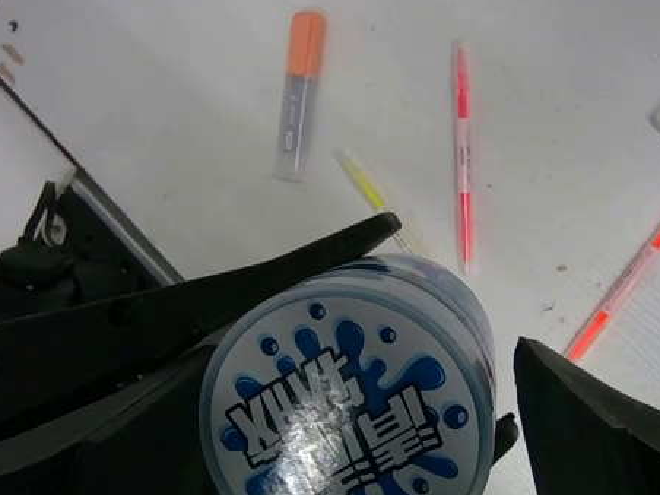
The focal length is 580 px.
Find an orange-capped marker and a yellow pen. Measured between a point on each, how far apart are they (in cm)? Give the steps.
Orange-capped marker: pixel (308, 27), depth ~ 40.0 cm
Yellow pen: pixel (361, 177), depth ~ 40.9 cm
Difference in the image plane ~ 11.0 cm
Depth difference = 40.9 - 40.0 = 0.9 cm
Total distance = sqrt(difference in the image plane**2 + depth difference**2) = sqrt(11.0**2 + 0.9**2) = 11.0 cm
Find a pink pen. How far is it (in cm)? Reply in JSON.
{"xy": [462, 75], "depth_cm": 37.6}
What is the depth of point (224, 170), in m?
0.45
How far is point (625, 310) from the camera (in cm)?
35.4
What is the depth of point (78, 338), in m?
0.14
